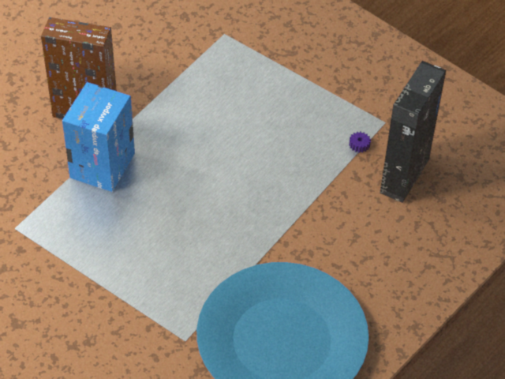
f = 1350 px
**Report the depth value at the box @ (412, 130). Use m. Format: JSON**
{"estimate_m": 1.74}

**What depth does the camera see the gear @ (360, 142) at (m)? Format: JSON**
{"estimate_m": 1.90}

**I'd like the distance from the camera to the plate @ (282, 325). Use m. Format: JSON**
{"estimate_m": 1.72}

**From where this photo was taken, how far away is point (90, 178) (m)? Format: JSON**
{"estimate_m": 1.85}

